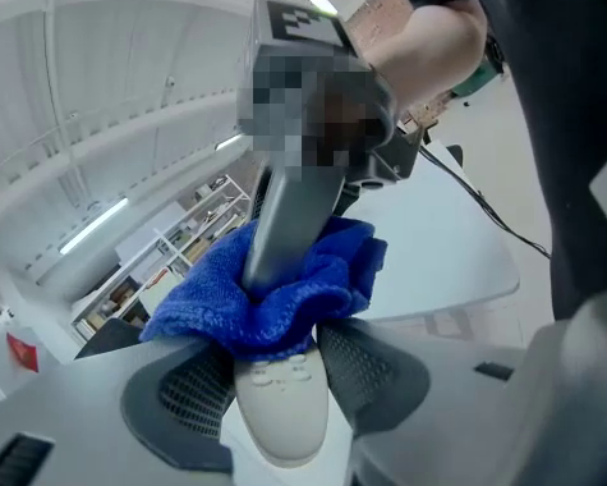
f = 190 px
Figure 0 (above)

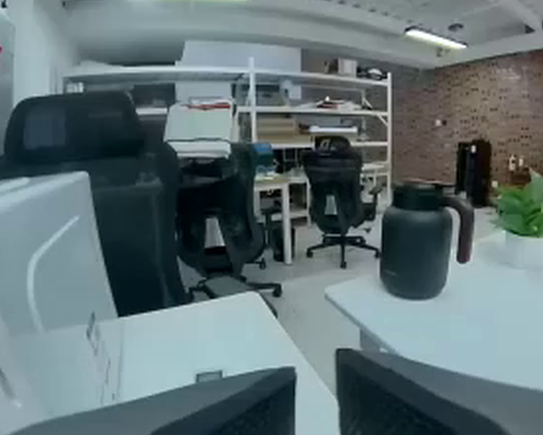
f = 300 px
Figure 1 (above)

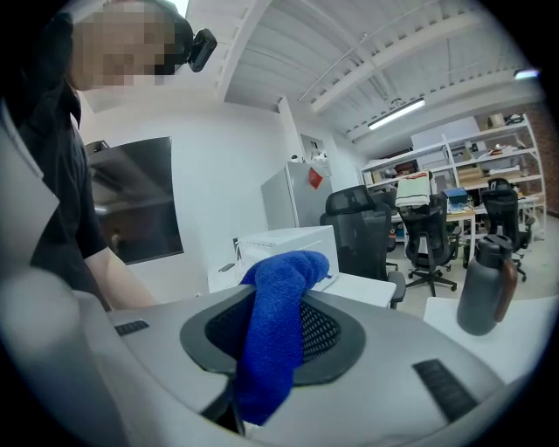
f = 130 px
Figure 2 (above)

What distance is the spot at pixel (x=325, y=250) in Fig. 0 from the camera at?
0.3 ft

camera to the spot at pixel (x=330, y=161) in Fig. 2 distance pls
5.9 ft

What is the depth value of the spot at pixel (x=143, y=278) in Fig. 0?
9.3 ft

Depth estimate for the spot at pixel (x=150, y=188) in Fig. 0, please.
9.0 ft

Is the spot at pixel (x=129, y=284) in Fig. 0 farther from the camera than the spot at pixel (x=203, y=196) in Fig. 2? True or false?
true

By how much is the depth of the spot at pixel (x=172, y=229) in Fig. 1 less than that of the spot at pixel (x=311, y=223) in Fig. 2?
0.7 ft

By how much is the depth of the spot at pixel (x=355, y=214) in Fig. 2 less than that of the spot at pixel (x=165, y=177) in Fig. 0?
7.1 ft

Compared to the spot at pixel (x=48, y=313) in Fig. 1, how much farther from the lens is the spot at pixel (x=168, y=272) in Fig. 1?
2.0 ft

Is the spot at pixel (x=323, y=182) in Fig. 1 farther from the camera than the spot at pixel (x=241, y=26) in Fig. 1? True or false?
false

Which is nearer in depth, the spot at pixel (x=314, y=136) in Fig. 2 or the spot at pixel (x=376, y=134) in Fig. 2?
the spot at pixel (x=314, y=136) in Fig. 2

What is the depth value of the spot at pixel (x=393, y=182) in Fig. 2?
7.4 ft

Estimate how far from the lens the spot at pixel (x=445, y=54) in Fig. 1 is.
14.0 ft

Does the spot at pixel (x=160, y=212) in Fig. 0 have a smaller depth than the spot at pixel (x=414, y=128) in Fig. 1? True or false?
true

